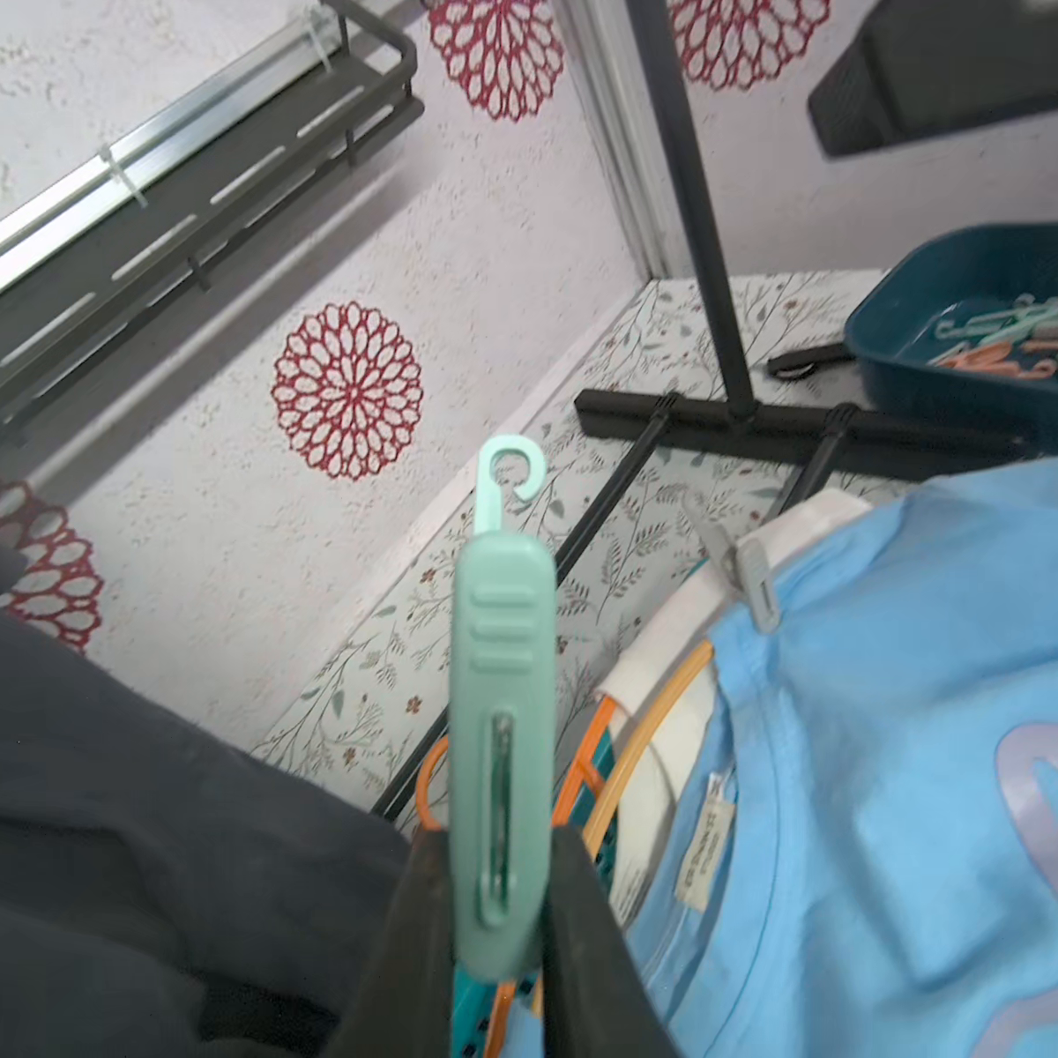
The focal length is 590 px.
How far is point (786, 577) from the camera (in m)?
0.29
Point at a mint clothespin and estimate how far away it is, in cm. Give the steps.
Location: (503, 695)
Edges: (447, 707), (556, 712)
Apparent size = sqrt((556 - 447)**2 + (712 - 707)**2) = 109 px
Physical size ~ 1.3 cm
Distance from the camera = focal length * physical size / apparent size = 590 * 1.3 / 109 = 7.0 cm
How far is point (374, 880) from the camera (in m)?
0.36
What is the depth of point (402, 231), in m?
0.58
